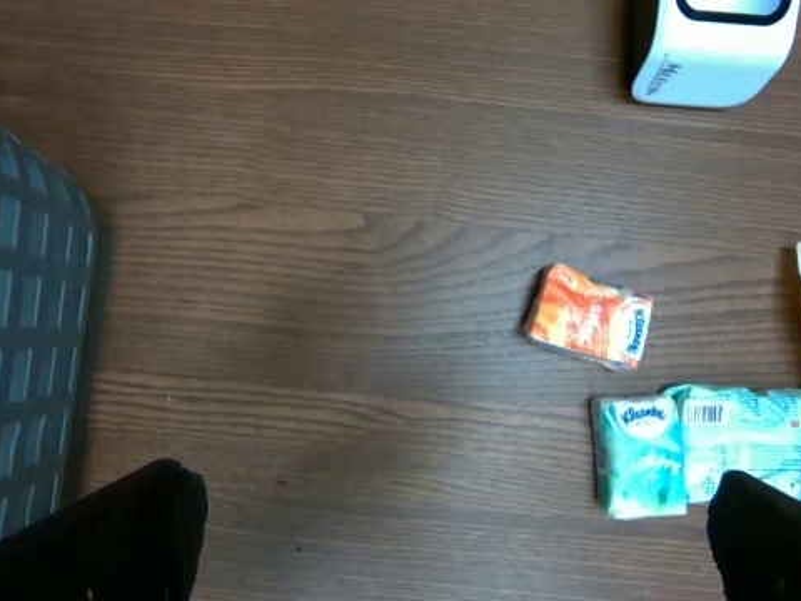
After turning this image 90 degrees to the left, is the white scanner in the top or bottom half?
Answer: top
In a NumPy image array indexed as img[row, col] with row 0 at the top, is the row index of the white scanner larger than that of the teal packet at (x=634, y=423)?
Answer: no
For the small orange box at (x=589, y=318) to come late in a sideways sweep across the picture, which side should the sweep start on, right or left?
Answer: left
